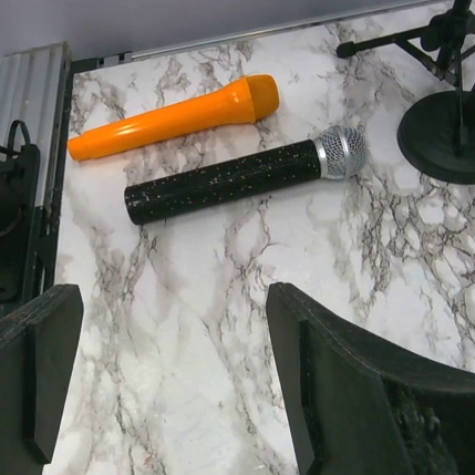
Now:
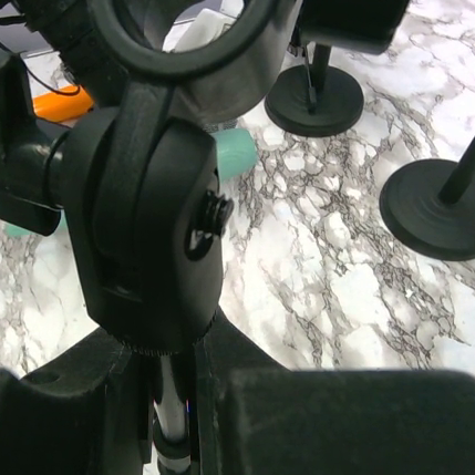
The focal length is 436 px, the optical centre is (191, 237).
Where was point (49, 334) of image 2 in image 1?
[145, 386]
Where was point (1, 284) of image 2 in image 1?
[98, 320]
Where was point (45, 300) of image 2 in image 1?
[143, 346]
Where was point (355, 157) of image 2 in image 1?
out of view
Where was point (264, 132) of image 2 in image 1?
[395, 172]
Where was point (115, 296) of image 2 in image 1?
moved
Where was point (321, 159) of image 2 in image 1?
[465, 213]
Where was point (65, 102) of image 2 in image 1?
[173, 120]
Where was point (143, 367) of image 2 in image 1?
on the gripper
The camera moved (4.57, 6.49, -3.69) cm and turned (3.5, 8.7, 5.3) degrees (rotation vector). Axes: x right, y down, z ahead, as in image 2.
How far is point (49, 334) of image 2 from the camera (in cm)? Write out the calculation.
Same point in image 1: (145, 386)
Lens distortion: small
Without the rotation = (145, 386) rotated by (-3.5, -8.7, -5.3) degrees = (91, 428)
Parallax in y = 428 - 334 = 94 px
Pixels from centre = 428 - 237 = 191 px
Depth = (focal length * move down - pixels from centre * move ahead) / parallax = (436 * 6.49 - 191 * (-3.69)) / 94 = (2829.64 - (-704.79)) / 94 = 3534.43 / 94 = 37.6 cm
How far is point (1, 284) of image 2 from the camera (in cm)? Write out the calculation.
Same point in image 1: (98, 320)
Lens distortion: small
Without the rotation = (98, 320) rotated by (-3.5, -8.7, -5.3) degrees = (34, 364)
Parallax in y = 364 - 284 = 80 px
Pixels from centre = 364 - 237 = 127 px
Depth = (focal length * move down - pixels from centre * move ahead) / parallax = (436 * 6.49 - 127 * (-3.69)) / 80 = (2829.64 - (-468.63)) / 80 = 3298.27 / 80 = 41.2 cm
